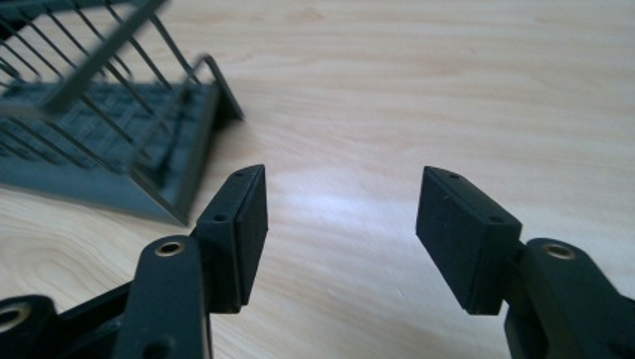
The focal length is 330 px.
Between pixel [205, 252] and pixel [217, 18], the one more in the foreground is pixel [205, 252].
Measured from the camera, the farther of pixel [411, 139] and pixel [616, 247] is pixel [411, 139].
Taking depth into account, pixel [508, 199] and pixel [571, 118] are 6.4 cm apart.
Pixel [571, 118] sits 17.8 cm from the camera.
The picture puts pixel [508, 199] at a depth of 16.2 cm.
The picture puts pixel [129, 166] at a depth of 16.9 cm.
